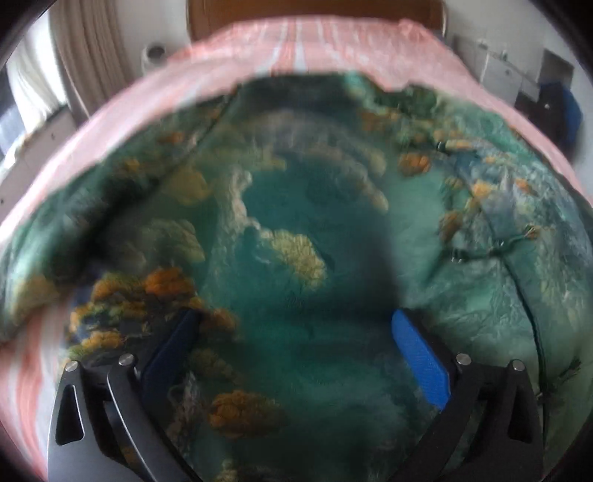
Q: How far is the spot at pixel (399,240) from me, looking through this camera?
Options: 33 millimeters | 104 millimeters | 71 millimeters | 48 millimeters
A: 104 millimeters
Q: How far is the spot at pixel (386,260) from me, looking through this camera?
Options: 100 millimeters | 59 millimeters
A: 100 millimeters
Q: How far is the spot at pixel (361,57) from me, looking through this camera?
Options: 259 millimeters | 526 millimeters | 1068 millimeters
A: 526 millimeters
